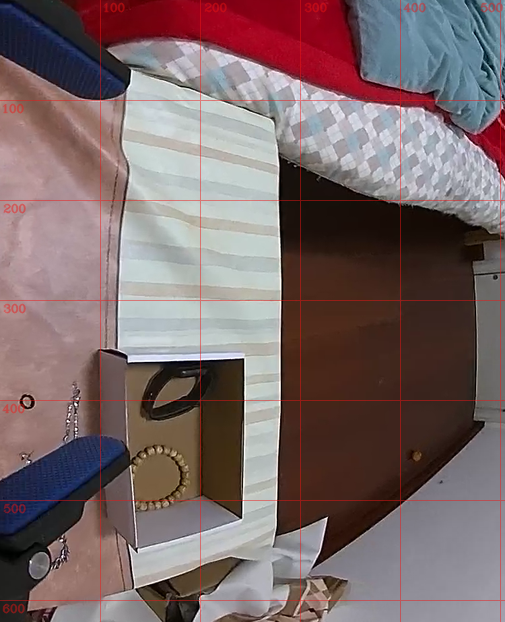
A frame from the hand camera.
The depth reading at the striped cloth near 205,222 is 17.5 inches.
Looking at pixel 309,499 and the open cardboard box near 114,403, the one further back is pixel 309,499.
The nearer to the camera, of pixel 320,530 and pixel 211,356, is pixel 211,356.
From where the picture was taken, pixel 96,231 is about 14.3 inches away.
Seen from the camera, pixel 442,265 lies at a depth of 72.3 inches.
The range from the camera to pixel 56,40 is 2.6 inches.
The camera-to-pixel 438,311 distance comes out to 71.0 inches.
